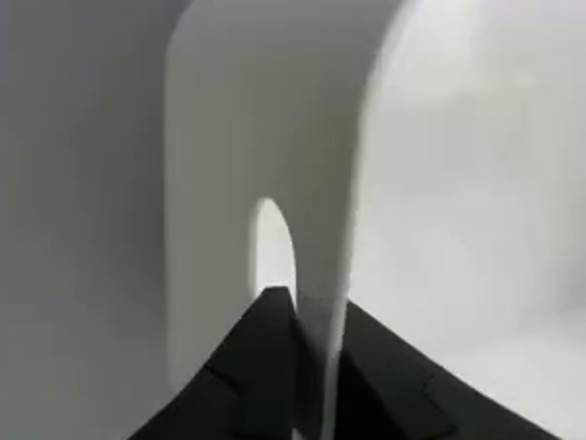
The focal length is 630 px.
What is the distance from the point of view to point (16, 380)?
0.209 meters

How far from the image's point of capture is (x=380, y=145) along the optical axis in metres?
0.192

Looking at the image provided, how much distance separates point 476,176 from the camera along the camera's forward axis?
0.212 meters

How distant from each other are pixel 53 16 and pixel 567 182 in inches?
7.06

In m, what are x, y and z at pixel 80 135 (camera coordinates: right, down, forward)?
(-0.065, -0.026, 0.185)

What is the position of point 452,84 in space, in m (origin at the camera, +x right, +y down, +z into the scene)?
(0.048, -0.041, 0.196)

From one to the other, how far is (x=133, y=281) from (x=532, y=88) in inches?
5.74

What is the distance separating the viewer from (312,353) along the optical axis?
8.8 centimetres

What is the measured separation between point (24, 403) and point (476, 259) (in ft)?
0.544

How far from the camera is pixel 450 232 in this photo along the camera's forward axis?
0.703 feet

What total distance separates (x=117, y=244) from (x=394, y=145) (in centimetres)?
9.4

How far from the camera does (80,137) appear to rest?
0.185 metres

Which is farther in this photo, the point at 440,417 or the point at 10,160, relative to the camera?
the point at 10,160

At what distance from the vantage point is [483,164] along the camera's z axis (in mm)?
212

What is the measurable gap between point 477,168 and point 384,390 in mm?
154

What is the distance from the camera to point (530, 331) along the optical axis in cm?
23.8

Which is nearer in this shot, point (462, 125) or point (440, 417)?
point (440, 417)

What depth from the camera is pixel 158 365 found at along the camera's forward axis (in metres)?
0.224

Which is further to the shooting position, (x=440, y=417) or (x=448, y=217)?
(x=448, y=217)

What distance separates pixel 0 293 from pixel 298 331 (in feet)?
0.469

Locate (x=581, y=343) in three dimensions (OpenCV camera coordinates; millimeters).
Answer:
(105, 45, 239)
